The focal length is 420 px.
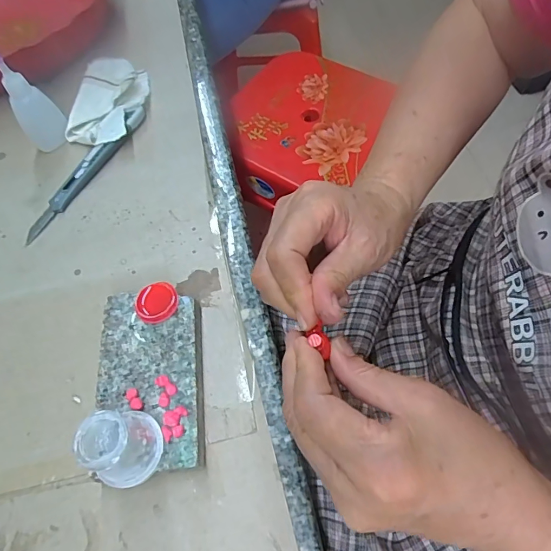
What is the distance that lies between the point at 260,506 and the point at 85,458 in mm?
97

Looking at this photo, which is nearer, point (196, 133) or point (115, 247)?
point (115, 247)

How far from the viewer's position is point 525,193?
222mm

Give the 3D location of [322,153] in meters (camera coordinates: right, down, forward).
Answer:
(0.075, -0.196, 0.677)

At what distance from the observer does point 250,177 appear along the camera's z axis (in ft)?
2.30

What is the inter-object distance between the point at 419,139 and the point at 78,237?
0.875ft

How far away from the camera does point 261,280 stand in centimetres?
23.5

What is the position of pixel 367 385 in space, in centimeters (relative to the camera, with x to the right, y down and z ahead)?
(4.5, 5.3, 20.5)

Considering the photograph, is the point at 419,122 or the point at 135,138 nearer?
the point at 419,122

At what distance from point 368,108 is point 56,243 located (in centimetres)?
57.3

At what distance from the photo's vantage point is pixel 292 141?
0.69 meters

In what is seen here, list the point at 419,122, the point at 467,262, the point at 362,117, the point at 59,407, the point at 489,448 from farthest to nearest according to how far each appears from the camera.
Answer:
the point at 362,117 > the point at 467,262 > the point at 419,122 > the point at 59,407 > the point at 489,448

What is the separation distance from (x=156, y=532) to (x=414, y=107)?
0.33m

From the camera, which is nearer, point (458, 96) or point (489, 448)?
point (489, 448)

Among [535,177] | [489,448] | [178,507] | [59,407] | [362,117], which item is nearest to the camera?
[489,448]

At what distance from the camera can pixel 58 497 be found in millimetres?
243

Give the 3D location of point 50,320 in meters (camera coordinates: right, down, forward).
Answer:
(-0.157, 0.031, 0.295)

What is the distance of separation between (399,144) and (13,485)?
32.8 cm

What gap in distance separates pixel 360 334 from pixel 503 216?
0.485 ft

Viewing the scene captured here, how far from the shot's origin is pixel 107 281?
1.002 feet

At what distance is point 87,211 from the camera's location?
0.34m

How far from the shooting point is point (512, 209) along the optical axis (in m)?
0.23

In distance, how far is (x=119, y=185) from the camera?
0.35 m
